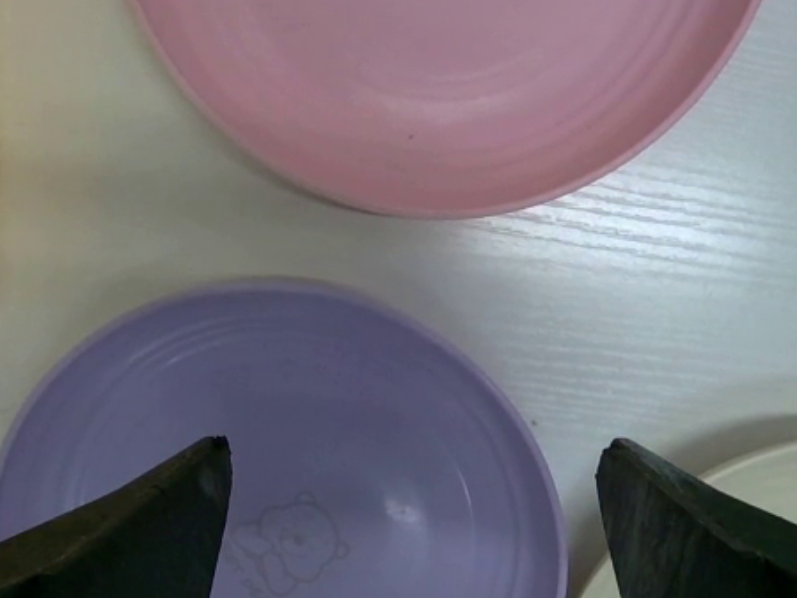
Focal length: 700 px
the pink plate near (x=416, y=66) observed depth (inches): 9
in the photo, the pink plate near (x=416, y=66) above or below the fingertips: above
